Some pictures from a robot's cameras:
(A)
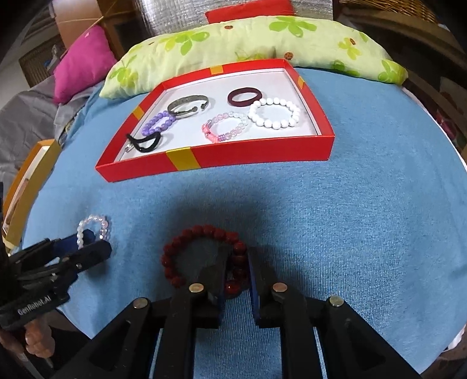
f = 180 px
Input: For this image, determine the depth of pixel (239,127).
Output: ~199 millimetres
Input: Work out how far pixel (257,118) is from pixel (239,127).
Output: ~24 millimetres
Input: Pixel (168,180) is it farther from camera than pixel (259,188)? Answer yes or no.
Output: Yes
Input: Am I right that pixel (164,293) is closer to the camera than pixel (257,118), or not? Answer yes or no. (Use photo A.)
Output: Yes
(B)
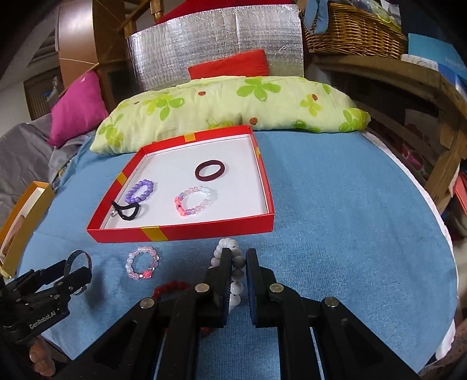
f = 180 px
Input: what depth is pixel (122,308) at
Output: ~148 millimetres
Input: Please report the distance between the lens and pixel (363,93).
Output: ~670 millimetres
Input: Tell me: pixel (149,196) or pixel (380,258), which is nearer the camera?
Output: Pixel (380,258)
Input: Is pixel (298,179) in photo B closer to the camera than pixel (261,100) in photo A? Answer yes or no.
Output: No
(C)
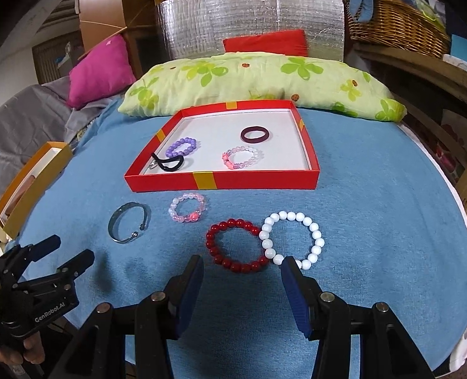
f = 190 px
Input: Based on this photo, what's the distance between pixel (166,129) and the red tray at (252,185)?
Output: ~250 millimetres
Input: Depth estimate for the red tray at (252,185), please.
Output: ~237 millimetres
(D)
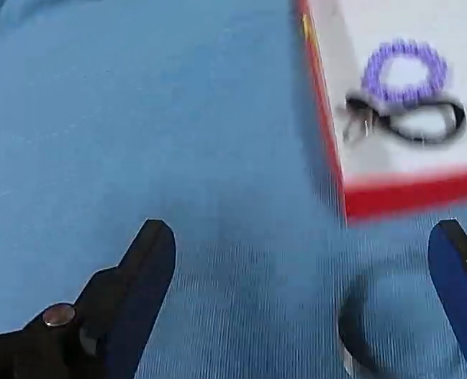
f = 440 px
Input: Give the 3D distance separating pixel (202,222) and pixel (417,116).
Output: ~136 millimetres
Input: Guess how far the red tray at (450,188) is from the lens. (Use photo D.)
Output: ~189 millimetres
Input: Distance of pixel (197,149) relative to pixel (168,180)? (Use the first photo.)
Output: ~50 millimetres
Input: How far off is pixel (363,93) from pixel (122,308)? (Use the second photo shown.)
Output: ~1236 millimetres
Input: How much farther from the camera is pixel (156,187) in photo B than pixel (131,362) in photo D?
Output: 197 millimetres
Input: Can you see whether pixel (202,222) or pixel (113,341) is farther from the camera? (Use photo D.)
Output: Pixel (202,222)
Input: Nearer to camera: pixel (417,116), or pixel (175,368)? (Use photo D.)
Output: Pixel (175,368)
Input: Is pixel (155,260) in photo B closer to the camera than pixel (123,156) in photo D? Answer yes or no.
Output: Yes
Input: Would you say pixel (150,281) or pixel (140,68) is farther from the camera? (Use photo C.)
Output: Pixel (140,68)
